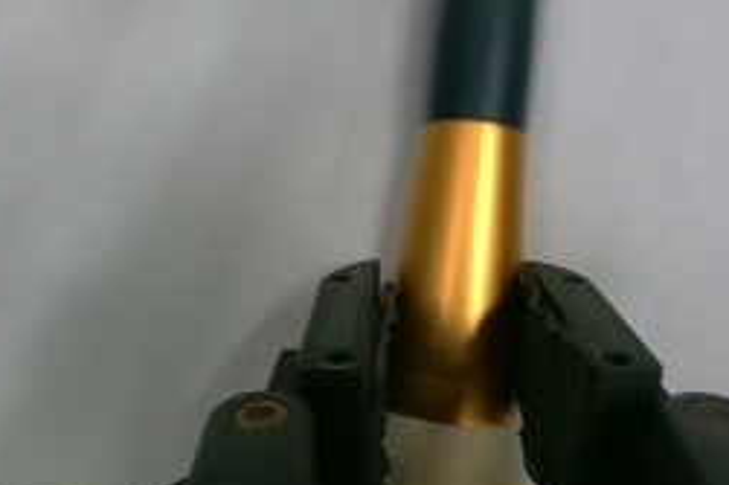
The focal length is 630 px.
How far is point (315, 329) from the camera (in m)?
0.080
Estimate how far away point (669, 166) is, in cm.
10.9
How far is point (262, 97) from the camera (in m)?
0.111
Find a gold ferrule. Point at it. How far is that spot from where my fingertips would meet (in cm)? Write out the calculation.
Where the fingertips would meet: at (445, 338), depth ≈ 11.4 cm
Gold ferrule: at (454, 335), depth ≈ 9.0 cm
Forward = object depth - fingertip depth = 9.0 - 11.4 = -2.4 cm
Right of the fingertips ≈ -0.1 cm
Down from the fingertips ≈ -0.2 cm
Straight-line distance = √(forward² + right² + down²) = √((-2.4)² + (-0.1)² + (-0.2)²) = 2.4 cm
